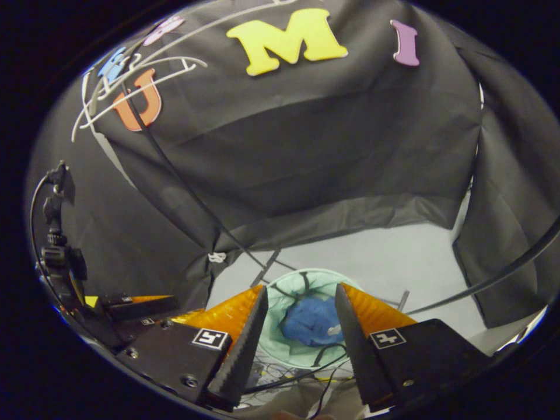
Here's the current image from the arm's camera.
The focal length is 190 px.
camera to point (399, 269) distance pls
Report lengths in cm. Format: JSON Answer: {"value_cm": 81.5}
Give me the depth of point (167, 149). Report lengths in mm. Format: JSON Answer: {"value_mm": 571}
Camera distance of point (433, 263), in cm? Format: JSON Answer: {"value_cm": 73.4}
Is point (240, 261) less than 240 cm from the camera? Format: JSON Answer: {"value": true}
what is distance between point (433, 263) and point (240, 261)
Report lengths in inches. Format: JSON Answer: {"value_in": 45.5}
